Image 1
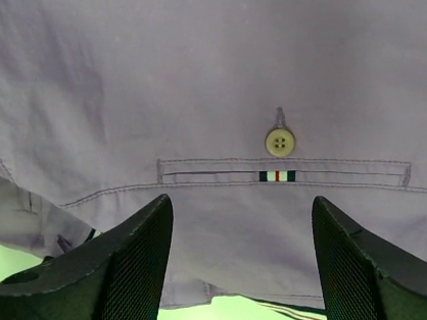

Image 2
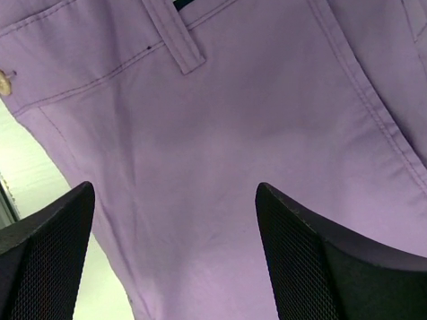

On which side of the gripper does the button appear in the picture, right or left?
left

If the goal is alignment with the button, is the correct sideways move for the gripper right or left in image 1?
right

